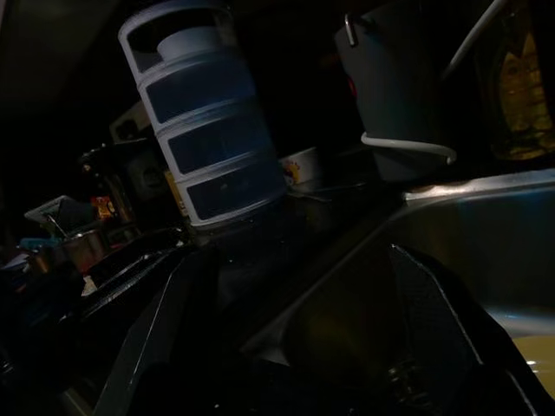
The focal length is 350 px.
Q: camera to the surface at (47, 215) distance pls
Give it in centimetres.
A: 126.6 centimetres
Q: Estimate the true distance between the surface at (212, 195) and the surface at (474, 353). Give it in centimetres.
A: 61.9 centimetres
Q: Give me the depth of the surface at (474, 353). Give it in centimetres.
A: 6.7 centimetres
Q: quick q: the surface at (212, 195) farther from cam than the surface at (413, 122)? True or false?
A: True
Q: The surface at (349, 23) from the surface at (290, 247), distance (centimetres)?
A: 29.7 centimetres
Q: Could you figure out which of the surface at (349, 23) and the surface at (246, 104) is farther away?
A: The surface at (246, 104)
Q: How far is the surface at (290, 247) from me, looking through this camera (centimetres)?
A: 39.0 centimetres
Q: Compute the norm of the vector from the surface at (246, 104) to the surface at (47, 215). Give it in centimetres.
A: 100.8 centimetres
